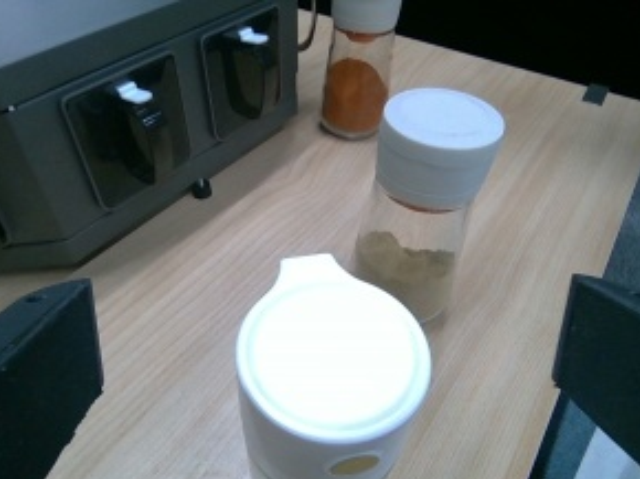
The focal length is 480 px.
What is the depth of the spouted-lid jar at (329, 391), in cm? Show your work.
True span ≈ 6.2 cm
Edge pixels: (239, 391), (427, 391)
Apparent span = 427 - 239 = 188 px
Depth = focal length · true span / apparent span = 480 · 6.2 / 188 = 15.8 cm
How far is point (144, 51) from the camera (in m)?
0.309
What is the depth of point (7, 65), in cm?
25.4
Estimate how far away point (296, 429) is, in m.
0.147
